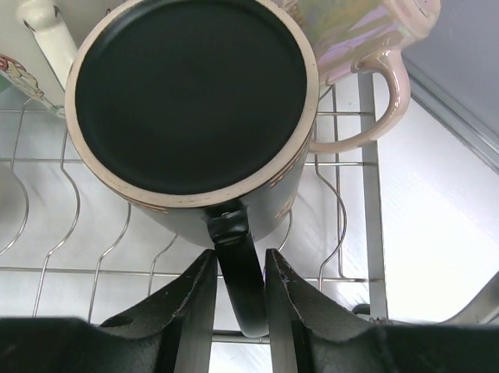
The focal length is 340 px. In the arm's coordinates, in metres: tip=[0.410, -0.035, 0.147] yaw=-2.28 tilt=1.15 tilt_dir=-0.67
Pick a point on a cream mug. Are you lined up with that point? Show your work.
Cream mug: at (19, 34)
Where the gripper would land if lowered straight down: (240, 256)
Gap right in the picture: about -0.111 m
Gap up in the picture: about 0.109 m
Picture right, in the arm's axes = (cos(yaw), sin(yaw)) = (cos(-2.28), sin(-2.28)) = (-0.651, -0.759)
Picture up, in the arm's axes = (-sin(yaw), cos(yaw)) = (0.759, -0.651)
Move = gap right * picture right + gap up * picture up = -0.111 * (-0.651, -0.759) + 0.109 * (0.759, -0.651) = (0.155, 0.013) m
New position = tip + move = (0.410, -0.035) + (0.155, 0.013) = (0.565, -0.022) m
Length of the move = sqrt(0.155^2 + 0.013^2) = 0.156 m
Lined up (within 0.02 m)? 0.156 >= 0.02, so no
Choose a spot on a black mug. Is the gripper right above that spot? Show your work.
Black mug: at (192, 95)
Where the gripper would land if lowered straight down: (240, 256)
Gap right in the picture: about -0.016 m
Gap up in the picture: about 0.057 m
Picture right, in the arm's axes = (cos(yaw), sin(yaw)) = (cos(-2.28), sin(-2.28)) = (-0.651, -0.759)
Picture up, in the arm's axes = (-sin(yaw), cos(yaw)) = (0.759, -0.651)
Move = gap right * picture right + gap up * picture up = -0.016 * (-0.651, -0.759) + 0.057 * (0.759, -0.651) = (0.054, -0.025) m
New position = tip + move = (0.410, -0.035) + (0.054, -0.025) = (0.464, -0.060) m
Length of the move = sqrt(0.054^2 + (-0.025)^2) = 0.060 m
Lined up (within 0.02 m)? 0.060 >= 0.02, so no
